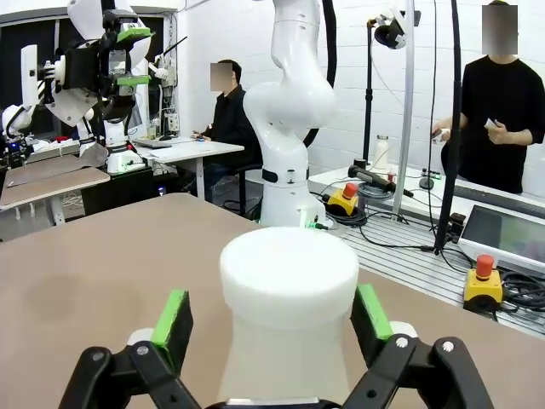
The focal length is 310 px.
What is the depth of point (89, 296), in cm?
34.0
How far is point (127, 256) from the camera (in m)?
0.45
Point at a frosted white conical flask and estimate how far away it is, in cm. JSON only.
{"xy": [290, 277], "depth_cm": 9.8}
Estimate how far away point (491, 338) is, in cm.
25.5
